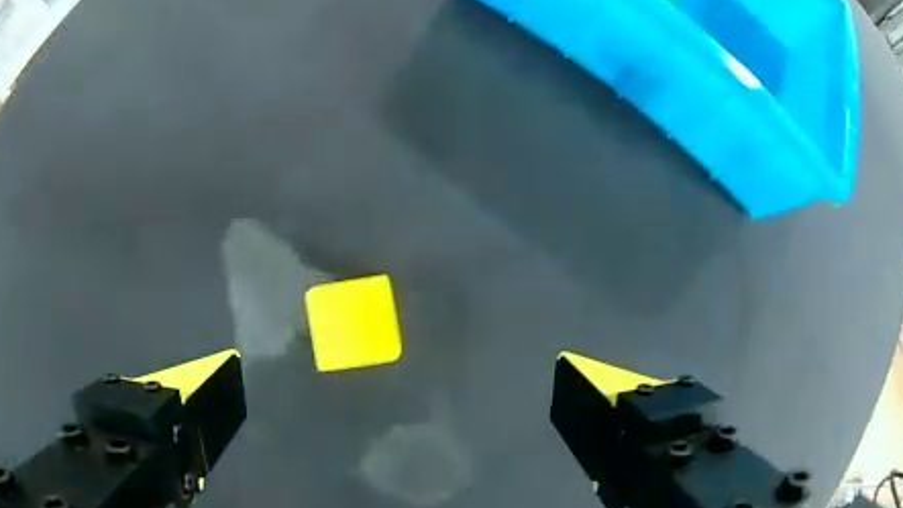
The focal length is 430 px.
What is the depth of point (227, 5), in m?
0.217
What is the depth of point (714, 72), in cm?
13.4
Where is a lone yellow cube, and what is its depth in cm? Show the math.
Location: (351, 323)
Edges: (308, 331), (398, 316)
Size in the image = √((398 - 308)² + (331 - 316)²) = 91 px
Physical size ≈ 3.4 cm
Depth = focal length × physical size / size in the image = 430 × 3.4 / 91 = 16.1 cm
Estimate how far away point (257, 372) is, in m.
0.174
